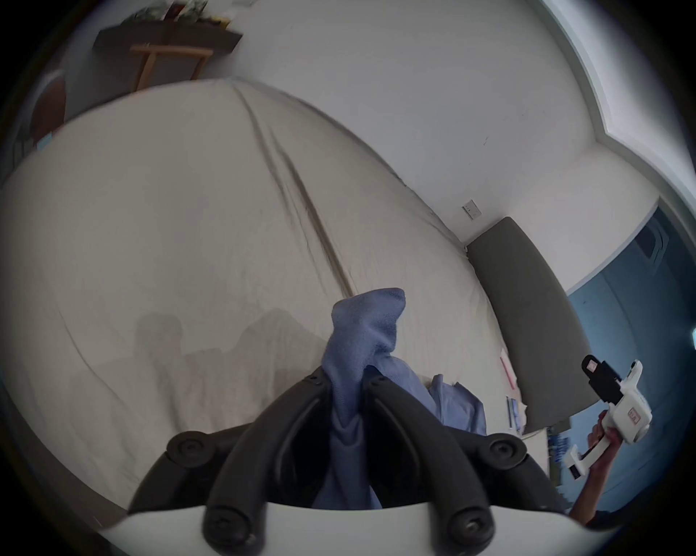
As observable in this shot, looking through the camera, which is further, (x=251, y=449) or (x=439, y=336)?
(x=439, y=336)

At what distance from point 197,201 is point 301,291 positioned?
0.206 metres

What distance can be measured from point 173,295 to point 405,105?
1.366 m

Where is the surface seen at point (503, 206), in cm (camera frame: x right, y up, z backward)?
(126.3, 59.6, -130.6)

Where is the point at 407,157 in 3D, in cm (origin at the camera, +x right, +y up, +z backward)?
(38.0, 78.9, -115.1)

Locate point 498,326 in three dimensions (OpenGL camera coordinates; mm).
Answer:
(967, -307, -1076)

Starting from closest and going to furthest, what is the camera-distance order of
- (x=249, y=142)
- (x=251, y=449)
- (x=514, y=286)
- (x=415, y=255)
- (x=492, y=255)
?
(x=251, y=449) → (x=249, y=142) → (x=415, y=255) → (x=514, y=286) → (x=492, y=255)

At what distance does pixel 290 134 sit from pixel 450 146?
1.060 m

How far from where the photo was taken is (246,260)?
24.7 cm

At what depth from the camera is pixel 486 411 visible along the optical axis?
455 mm

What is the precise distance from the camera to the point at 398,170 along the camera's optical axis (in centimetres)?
123.0

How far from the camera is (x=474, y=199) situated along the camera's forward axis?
1317mm

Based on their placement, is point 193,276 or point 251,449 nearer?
point 251,449

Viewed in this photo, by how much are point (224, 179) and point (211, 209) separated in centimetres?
8.3

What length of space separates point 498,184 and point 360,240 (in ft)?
4.792

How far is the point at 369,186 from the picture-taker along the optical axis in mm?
719

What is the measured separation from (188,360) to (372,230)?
48.3 centimetres

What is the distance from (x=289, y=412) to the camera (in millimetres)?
64

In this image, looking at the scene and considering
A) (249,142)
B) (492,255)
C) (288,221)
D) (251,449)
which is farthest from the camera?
(492,255)

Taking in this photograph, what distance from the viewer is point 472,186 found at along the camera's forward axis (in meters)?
1.241

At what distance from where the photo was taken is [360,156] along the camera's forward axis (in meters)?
0.915

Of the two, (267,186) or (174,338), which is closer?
(174,338)

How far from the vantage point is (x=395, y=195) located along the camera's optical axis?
35.42 inches
